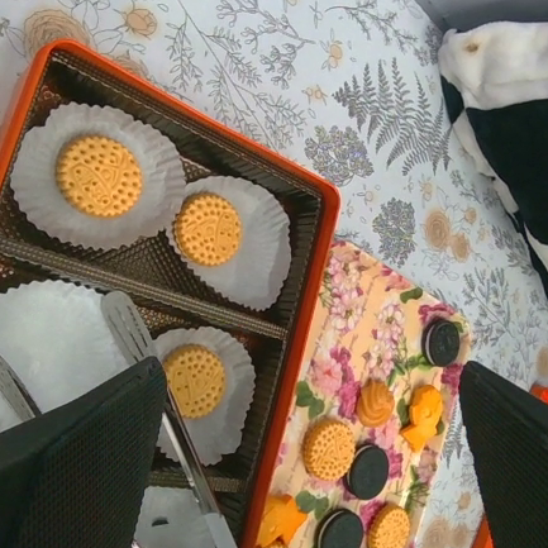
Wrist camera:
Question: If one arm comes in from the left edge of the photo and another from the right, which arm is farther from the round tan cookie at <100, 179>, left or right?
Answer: right

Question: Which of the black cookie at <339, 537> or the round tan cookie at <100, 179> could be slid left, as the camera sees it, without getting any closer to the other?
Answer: the round tan cookie

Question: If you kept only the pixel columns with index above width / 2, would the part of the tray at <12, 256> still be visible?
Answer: no

